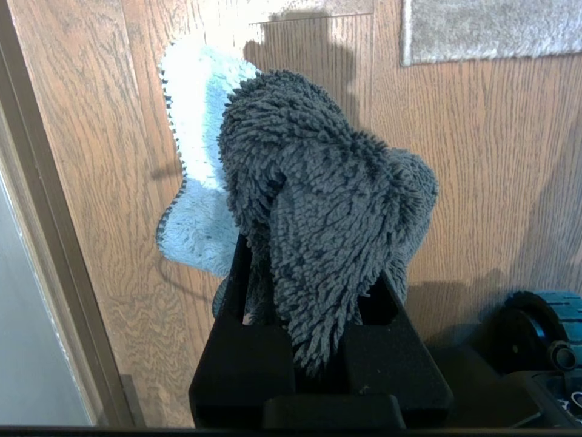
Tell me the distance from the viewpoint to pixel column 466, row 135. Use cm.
~46.3 centimetres
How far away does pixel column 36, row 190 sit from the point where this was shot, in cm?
~41.4 centimetres
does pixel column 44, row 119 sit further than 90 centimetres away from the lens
No
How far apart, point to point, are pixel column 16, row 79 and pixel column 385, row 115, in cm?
~39.3 centimetres
